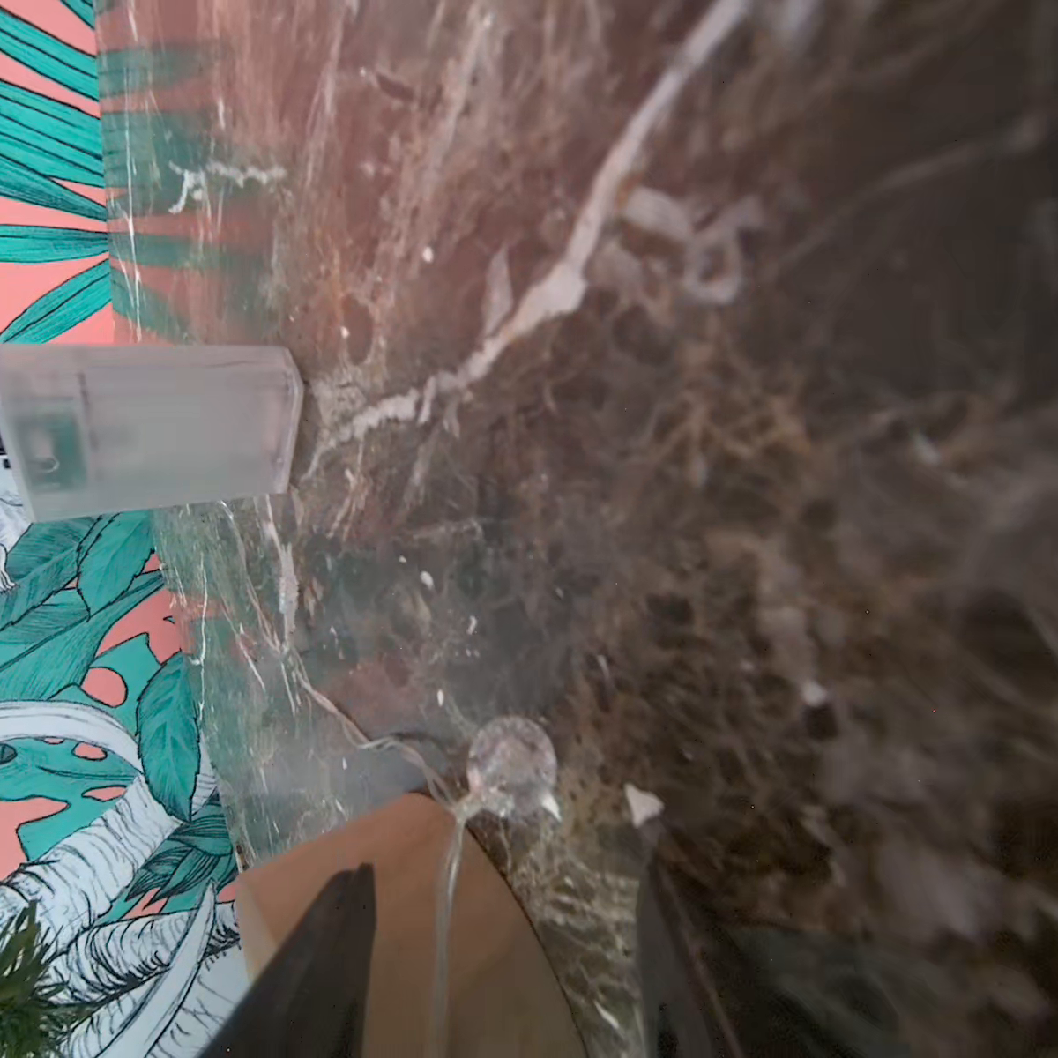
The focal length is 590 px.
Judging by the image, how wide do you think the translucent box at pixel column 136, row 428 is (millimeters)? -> 49 mm
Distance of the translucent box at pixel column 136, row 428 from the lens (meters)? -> 0.171 m
